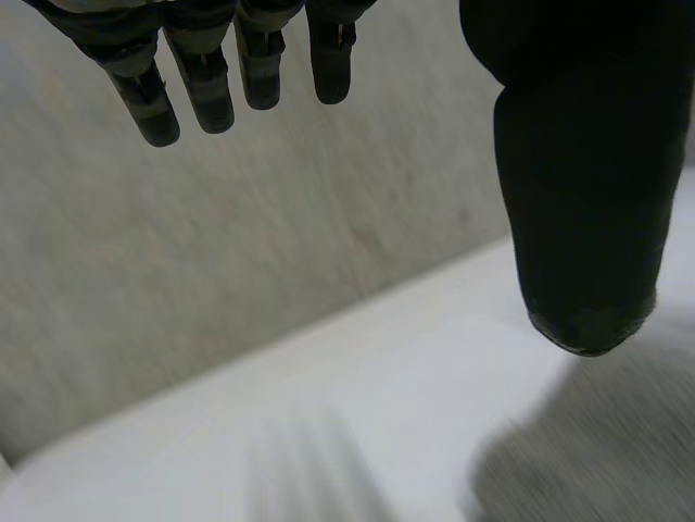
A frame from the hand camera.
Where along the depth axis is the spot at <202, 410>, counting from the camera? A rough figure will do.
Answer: I'd say 57 cm.
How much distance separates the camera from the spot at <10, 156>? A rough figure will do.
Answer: Around 54 cm.
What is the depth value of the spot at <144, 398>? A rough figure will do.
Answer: Approximately 63 cm.
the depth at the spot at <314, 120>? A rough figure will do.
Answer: 66 cm.
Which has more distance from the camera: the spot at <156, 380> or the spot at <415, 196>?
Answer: Looks like the spot at <415, 196>.
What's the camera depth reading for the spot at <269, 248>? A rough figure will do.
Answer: I'd say 66 cm.
